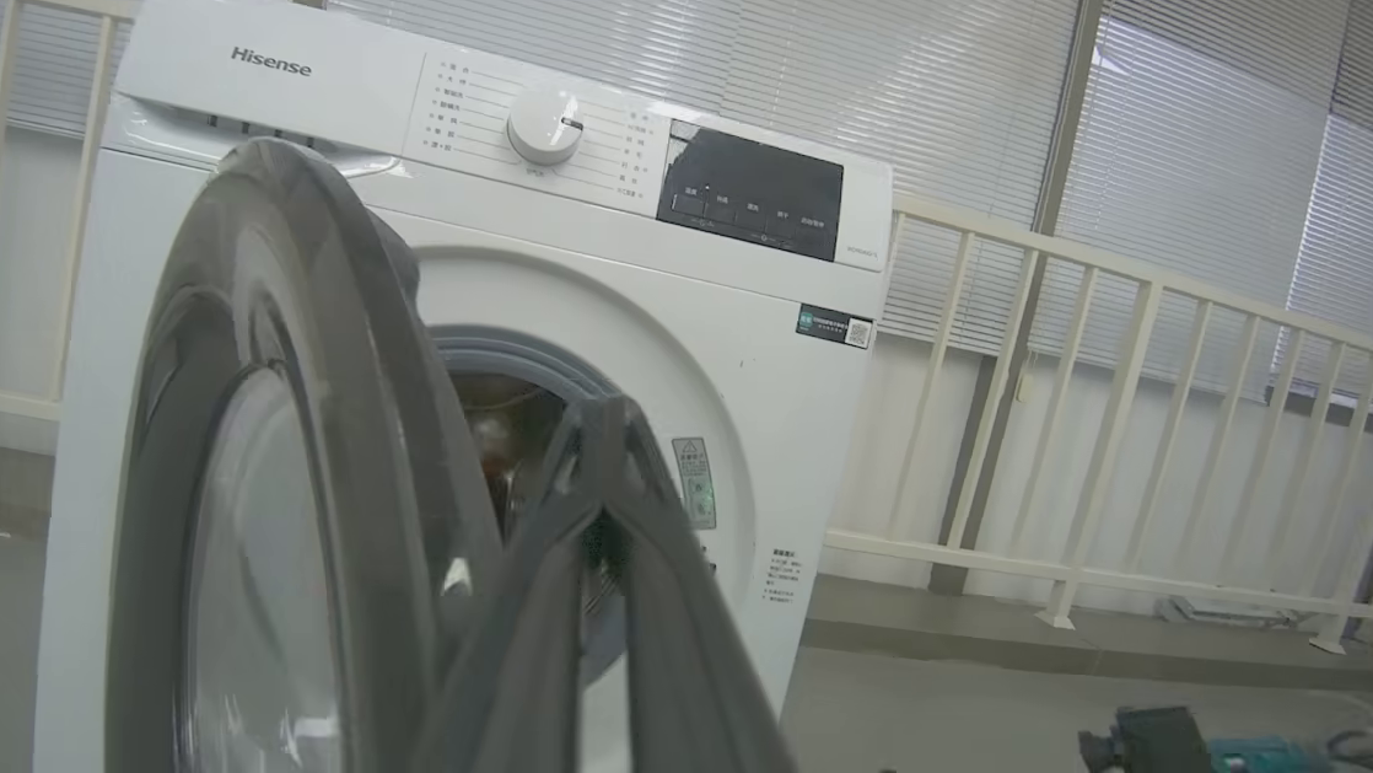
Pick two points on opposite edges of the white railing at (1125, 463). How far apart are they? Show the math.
Actual span ≈ 75.2 cm
Opposite edges: (1092, 584), (1179, 275)
Apparent span = √((1179 - 1092)² + (584 - 275)²) = 321 px
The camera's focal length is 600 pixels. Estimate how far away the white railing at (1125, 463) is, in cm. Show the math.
Distance = focal length × actual span / apparent span = 600 × 75.2 / 321 = 140.6 cm
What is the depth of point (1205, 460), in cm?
142.4
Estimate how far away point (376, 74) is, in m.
0.438
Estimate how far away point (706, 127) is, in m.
0.453
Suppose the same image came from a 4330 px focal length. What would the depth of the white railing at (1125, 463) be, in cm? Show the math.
Distance = focal length × actual span / apparent span = 4330 × 75.2 / 321 = 1014.4 cm
